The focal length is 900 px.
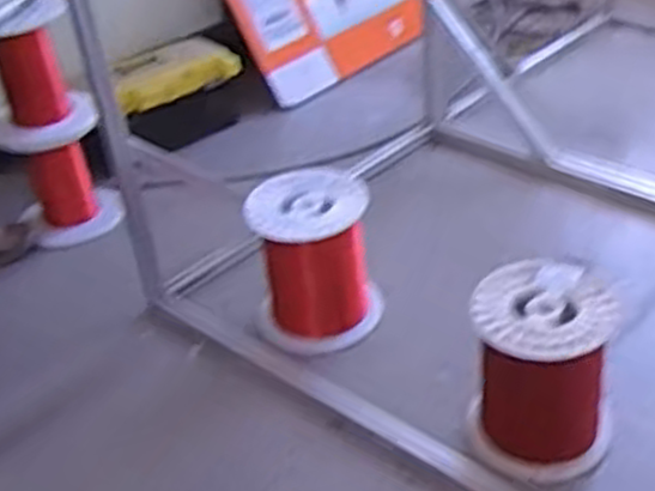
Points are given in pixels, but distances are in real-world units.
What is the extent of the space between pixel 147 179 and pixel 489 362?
106.3 centimetres

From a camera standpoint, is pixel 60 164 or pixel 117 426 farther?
pixel 60 164

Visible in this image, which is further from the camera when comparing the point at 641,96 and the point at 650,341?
the point at 641,96

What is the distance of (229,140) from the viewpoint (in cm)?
217.4

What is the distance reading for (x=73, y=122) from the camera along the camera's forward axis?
1793 millimetres

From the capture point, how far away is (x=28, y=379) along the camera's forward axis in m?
1.568

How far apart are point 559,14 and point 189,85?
3.610 ft

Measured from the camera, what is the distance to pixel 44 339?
165.0 cm

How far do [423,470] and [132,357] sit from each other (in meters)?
0.566

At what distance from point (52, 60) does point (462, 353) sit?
946mm

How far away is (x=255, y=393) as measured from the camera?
1456 millimetres

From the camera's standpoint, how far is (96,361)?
5.177 ft

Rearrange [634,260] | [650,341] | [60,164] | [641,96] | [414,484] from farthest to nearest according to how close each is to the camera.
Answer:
[641,96]
[60,164]
[634,260]
[650,341]
[414,484]

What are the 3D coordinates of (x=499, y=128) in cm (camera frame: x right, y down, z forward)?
(37.9, -25.5, 196.0)

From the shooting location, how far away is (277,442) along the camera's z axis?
4.466ft

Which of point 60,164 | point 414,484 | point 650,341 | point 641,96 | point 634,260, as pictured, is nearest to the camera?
point 414,484

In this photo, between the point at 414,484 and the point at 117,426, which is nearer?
the point at 414,484

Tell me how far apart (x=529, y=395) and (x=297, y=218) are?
0.475 metres

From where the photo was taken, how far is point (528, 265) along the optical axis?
1243 mm

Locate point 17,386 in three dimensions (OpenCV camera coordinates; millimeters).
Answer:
(-519, 238, 1563)

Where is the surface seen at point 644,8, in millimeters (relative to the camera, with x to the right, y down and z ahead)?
(881, -655, 2461)

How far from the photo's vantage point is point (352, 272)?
149.3 centimetres

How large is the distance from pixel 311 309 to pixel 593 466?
51.5 cm
